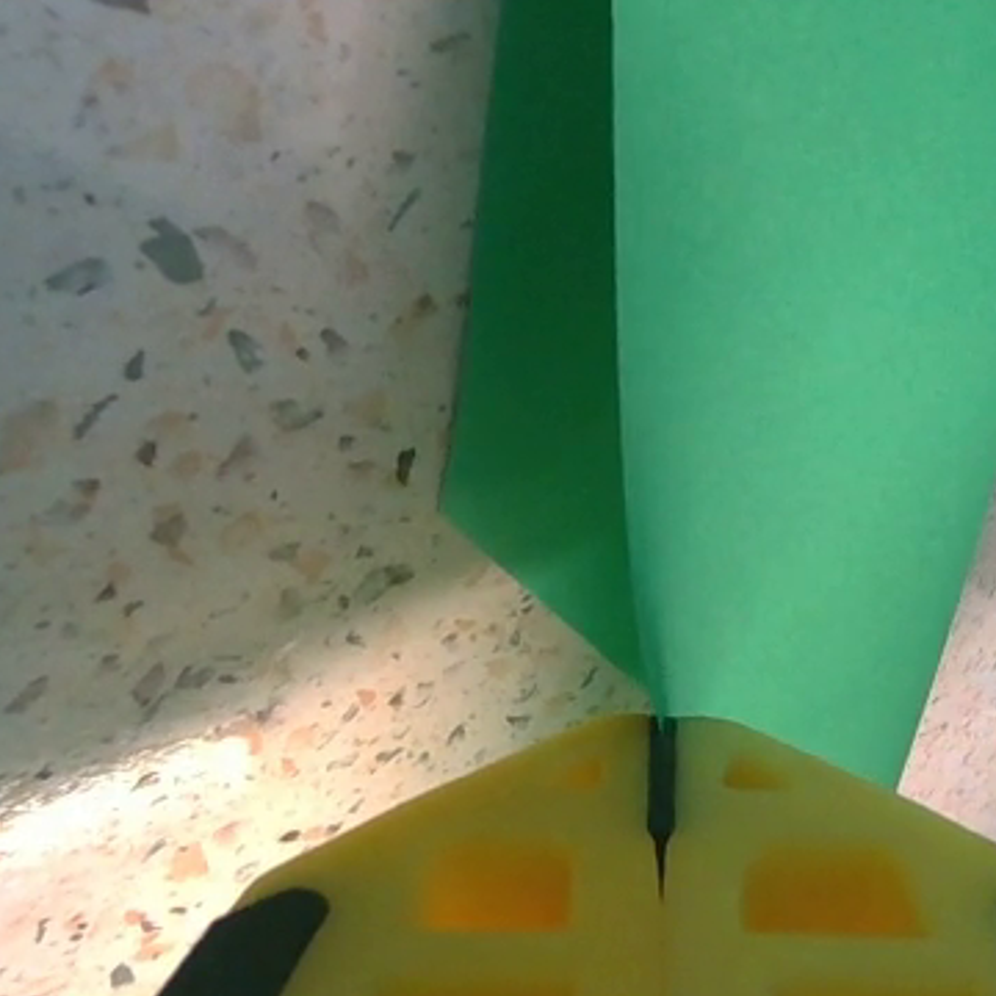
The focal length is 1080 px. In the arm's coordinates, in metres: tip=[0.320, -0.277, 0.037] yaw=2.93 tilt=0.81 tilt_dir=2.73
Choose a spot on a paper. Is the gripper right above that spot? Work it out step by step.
Paper: pixel (872, 214)
Spot straight below the gripper: (478, 611)
Gap right in the picture ≈ 0.051 m
Gap up in the picture ≈ 0.028 m
Picture right, in the arm's axes = (cos(yaw), sin(yaw)) = (cos(2.93), sin(2.93)) = (-0.978, 0.210)
Picture up, in the arm's axes = (-sin(yaw), cos(yaw)) = (-0.210, -0.978)
Move = gap right × picture right + gap up × picture up = 0.051 × (-0.978, 0.210) + 0.028 × (-0.210, -0.978) = (-0.056, -0.017) m
Goal = tip + move = (0.320, -0.277) + (-0.056, -0.017) = (0.264, -0.294) m
Length of the move = √((-0.056)² + (-0.017)²) = 0.059 m
Lined up (within 0.02 m)? 0.059 ≥ 0.02, so no
